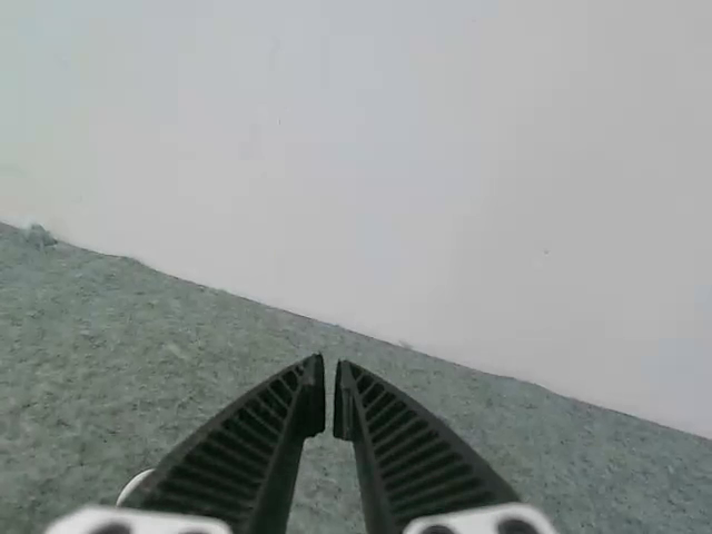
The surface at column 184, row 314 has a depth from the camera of 42 centimeters.
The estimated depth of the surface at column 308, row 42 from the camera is 40 centimeters.
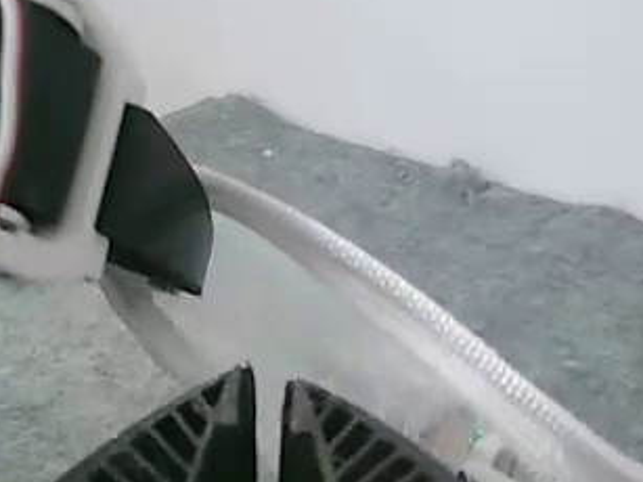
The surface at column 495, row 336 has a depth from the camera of 40 centimeters.
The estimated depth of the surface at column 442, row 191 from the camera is 53 centimeters.
